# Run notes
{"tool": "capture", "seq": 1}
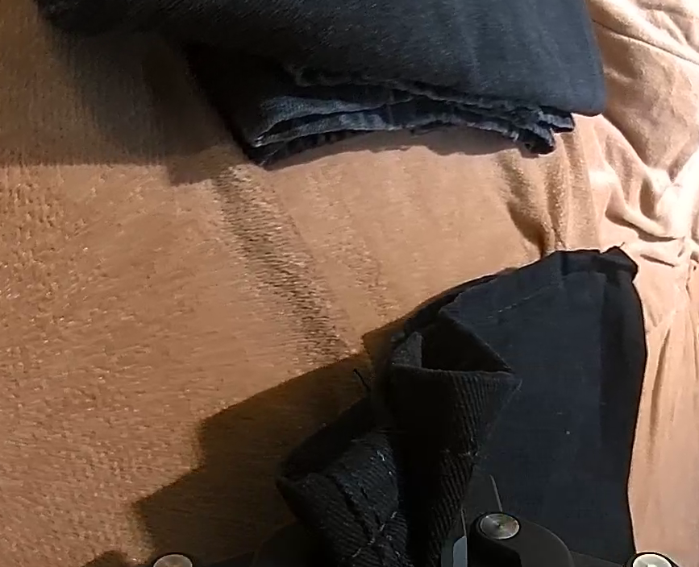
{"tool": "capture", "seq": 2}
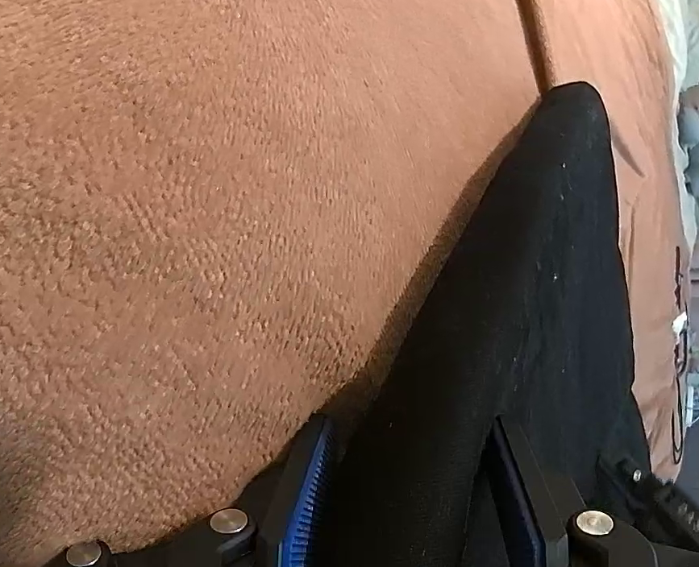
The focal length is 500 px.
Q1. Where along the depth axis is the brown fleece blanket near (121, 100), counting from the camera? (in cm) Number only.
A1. 8.7

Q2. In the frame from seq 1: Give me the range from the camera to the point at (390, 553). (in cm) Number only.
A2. 7.1

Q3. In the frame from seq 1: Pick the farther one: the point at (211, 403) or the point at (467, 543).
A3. point at (211, 403)

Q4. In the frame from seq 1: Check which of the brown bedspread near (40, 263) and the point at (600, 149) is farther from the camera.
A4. point at (600, 149)

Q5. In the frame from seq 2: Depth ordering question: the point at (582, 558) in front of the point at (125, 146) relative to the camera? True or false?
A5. True

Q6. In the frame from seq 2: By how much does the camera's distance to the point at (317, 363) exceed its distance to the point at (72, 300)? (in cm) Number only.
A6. 4.8

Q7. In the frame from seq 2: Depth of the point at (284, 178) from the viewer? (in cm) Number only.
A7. 12.2

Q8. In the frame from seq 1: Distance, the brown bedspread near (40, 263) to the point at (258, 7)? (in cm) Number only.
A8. 5.7

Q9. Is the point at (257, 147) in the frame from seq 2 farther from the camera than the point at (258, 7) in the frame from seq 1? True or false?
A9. True

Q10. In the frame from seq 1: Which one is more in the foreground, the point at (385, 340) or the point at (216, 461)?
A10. point at (216, 461)

